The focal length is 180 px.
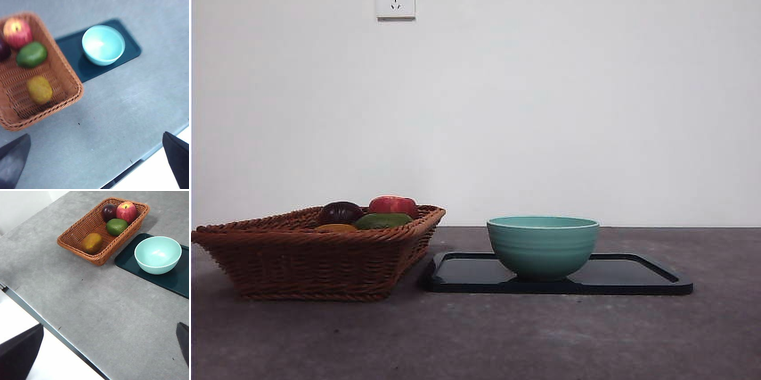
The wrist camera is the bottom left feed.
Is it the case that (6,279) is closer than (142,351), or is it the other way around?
(142,351)

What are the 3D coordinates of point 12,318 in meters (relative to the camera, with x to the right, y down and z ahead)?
(-0.224, 0.091, 0.520)

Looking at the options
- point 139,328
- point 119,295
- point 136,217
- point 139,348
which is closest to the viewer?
point 139,348

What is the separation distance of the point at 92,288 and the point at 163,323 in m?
0.21

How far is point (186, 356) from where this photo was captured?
0.346ft

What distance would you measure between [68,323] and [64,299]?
3.09 inches

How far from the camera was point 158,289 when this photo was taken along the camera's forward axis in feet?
1.51

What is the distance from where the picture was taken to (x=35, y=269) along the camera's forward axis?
0.63 meters

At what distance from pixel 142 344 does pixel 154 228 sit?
1.325 feet

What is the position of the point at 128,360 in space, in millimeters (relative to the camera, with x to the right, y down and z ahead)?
(71, 156, 376)

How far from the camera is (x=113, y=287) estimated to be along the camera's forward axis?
500mm

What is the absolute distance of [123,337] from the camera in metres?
0.41

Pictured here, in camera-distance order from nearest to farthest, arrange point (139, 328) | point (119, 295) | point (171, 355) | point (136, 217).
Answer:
1. point (171, 355)
2. point (139, 328)
3. point (119, 295)
4. point (136, 217)

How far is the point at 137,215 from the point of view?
1.984 feet

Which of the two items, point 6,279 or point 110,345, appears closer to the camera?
point 110,345

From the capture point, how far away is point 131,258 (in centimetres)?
54.9

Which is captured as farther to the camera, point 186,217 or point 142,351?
point 186,217

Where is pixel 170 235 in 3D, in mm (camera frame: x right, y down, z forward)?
(246, -163, 571)

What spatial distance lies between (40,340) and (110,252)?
463 millimetres

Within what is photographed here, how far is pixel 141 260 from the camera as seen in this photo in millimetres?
499

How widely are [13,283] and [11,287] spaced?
0.054 ft

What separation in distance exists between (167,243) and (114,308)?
0.770ft

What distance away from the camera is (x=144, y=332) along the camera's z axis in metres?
0.40
